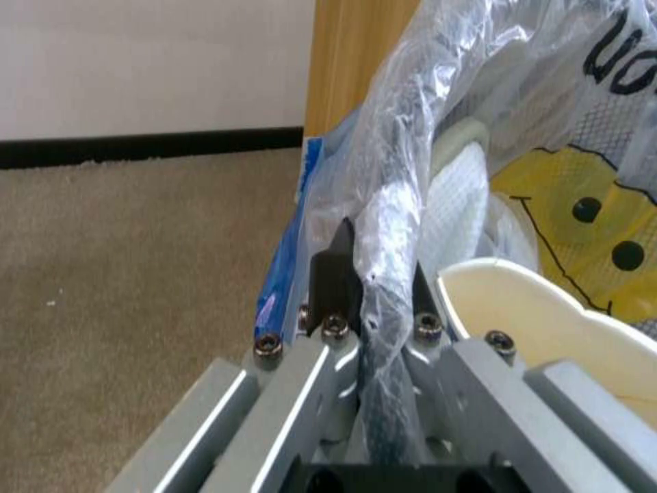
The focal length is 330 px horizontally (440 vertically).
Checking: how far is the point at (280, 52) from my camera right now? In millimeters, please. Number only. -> 842
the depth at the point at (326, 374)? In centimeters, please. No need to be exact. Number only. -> 8
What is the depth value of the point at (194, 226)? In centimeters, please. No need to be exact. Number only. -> 68
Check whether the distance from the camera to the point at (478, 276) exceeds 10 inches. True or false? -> False
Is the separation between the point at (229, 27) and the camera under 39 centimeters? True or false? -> False
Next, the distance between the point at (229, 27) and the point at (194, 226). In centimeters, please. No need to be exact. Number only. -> 37
